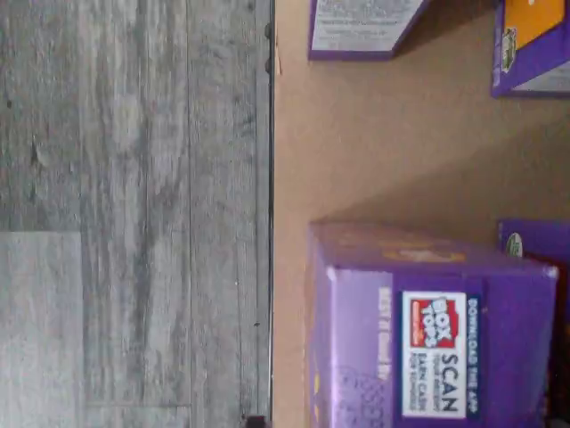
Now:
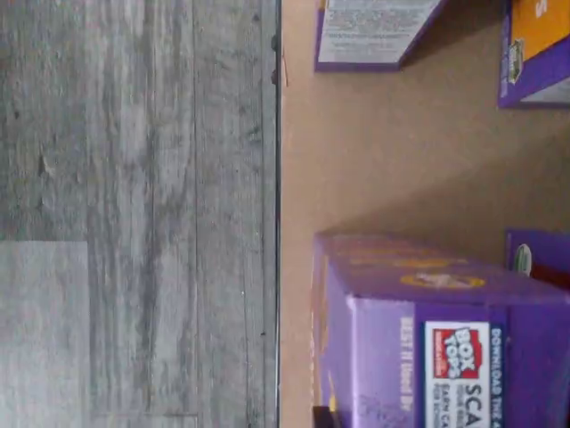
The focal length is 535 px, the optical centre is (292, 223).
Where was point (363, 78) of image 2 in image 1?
[357, 67]
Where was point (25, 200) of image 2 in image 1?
[17, 189]
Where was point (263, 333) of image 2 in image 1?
[256, 324]
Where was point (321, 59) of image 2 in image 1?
[314, 47]
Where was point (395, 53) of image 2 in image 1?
[389, 41]
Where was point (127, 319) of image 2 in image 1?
[121, 310]
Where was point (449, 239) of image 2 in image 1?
[442, 228]
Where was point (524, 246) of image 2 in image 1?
[515, 235]
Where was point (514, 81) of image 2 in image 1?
[506, 70]
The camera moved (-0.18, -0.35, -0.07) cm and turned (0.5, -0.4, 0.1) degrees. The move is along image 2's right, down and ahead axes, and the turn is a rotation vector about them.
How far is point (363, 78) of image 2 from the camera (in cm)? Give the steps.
Same point in image 1: (357, 67)
Lens distortion: small
Without the rotation = (357, 67) rotated by (-0.5, 0.4, -0.1) degrees = (360, 72)
Disparity in y = 72 - 78 = -6 px, too small to triangulate
Estimated depth ≈ 30.5 cm
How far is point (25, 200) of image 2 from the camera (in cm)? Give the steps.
Same point in image 1: (17, 189)
Lens distortion: small
Without the rotation = (17, 189) rotated by (-0.5, 0.4, -0.1) degrees = (22, 194)
Disparity in y = 194 - 200 = -6 px, too small to triangulate
Estimated depth ≈ 38.0 cm
